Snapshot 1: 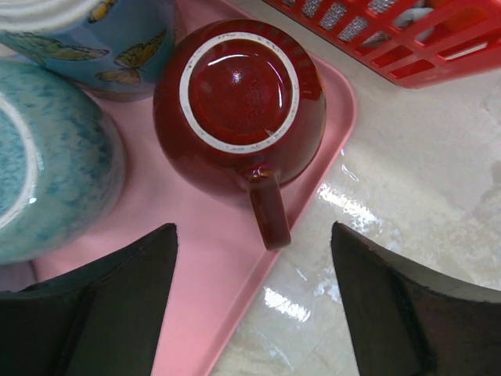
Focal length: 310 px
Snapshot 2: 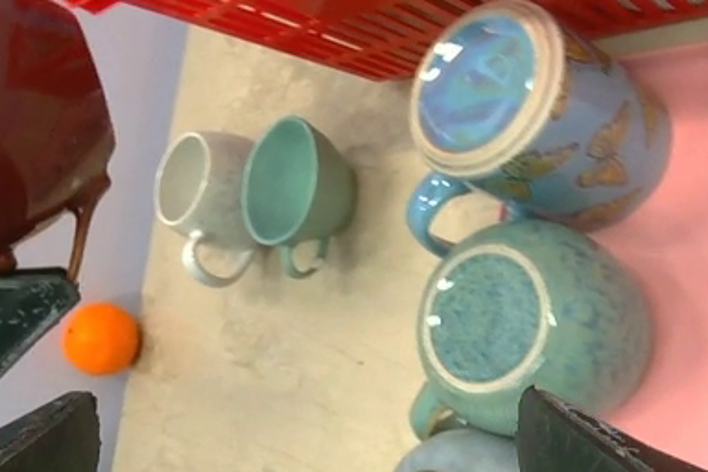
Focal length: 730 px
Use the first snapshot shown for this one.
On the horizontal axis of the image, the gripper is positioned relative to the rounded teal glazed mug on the right.
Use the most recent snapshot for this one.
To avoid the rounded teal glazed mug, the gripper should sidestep left.
